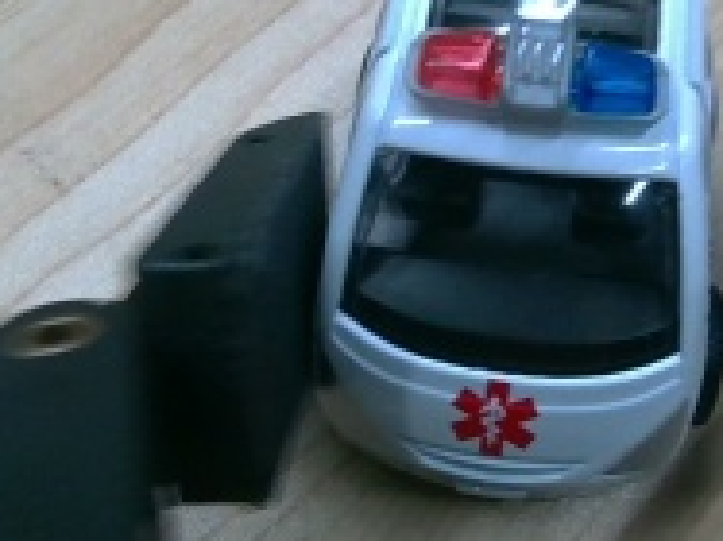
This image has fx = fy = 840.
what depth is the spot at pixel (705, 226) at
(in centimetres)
7.7 centimeters
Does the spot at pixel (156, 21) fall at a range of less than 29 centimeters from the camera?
yes
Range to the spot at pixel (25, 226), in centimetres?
11.8 centimeters
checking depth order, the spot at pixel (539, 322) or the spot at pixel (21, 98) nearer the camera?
the spot at pixel (539, 322)
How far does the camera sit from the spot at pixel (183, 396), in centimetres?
7.5 centimeters
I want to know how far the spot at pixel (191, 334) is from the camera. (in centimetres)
7.2 centimeters
